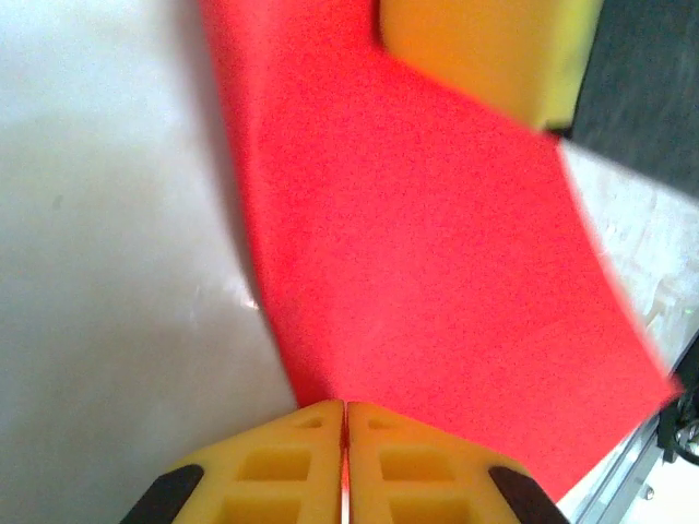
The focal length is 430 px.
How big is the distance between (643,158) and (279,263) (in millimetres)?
59

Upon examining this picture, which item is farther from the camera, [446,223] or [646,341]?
[646,341]

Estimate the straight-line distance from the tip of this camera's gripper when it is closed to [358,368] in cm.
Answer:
1.2

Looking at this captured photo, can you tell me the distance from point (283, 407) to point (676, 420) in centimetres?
31.8

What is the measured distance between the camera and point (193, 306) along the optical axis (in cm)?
7.1

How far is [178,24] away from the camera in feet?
0.20

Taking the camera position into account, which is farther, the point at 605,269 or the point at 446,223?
the point at 605,269

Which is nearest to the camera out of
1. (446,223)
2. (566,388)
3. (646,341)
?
(446,223)

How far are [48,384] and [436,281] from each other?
3.16 inches

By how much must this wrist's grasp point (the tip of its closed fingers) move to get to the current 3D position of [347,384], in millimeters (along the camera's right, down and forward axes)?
(0, -8, 1)

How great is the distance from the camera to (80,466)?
0.213 feet

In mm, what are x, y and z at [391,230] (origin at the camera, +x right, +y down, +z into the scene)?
(11, -8, 93)

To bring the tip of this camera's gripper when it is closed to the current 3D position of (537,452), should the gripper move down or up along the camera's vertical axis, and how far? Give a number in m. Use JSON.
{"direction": "down", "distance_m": 0.037}

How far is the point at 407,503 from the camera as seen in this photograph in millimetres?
59

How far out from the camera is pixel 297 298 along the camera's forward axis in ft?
0.27

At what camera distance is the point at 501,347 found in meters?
0.13

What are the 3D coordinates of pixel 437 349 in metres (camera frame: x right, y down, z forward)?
(0.025, 0.022, 0.112)

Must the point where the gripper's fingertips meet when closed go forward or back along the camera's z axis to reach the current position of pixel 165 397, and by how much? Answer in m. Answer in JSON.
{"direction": "back", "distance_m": 0.022}

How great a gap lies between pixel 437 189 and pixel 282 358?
0.169 ft

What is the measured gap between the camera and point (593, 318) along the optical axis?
0.17 meters

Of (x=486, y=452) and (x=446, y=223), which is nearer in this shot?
(x=486, y=452)

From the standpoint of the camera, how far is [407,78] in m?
0.09

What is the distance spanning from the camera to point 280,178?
7.4 centimetres

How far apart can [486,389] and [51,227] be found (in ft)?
0.40

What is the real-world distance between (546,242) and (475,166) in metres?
0.05

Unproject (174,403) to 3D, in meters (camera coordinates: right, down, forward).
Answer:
(-0.028, 0.023, 0.072)

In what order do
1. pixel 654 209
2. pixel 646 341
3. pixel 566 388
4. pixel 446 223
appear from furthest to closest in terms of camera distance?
pixel 646 341
pixel 654 209
pixel 566 388
pixel 446 223
